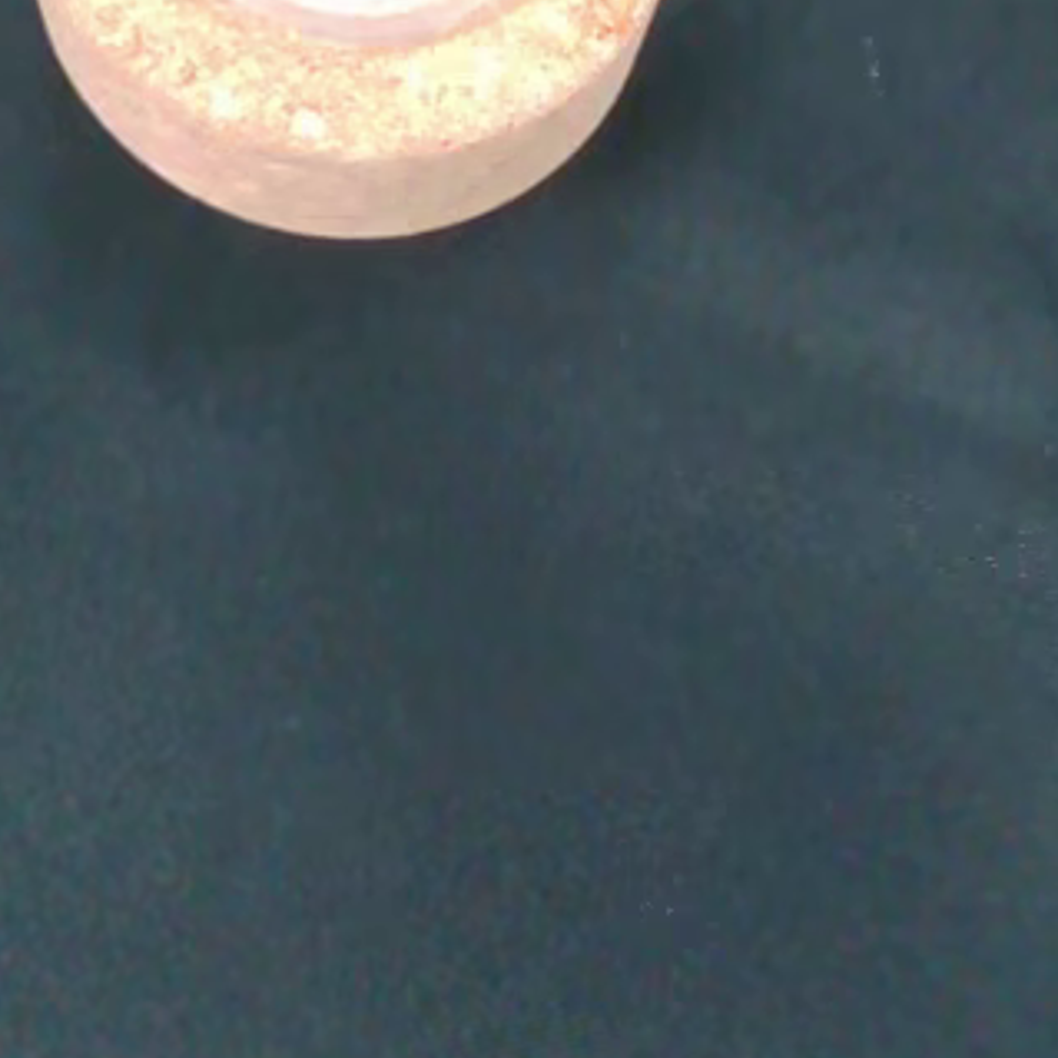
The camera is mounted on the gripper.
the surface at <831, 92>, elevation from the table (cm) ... 0.0
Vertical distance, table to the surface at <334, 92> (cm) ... 2.7
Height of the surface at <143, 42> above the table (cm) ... 2.7
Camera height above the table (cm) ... 24.0
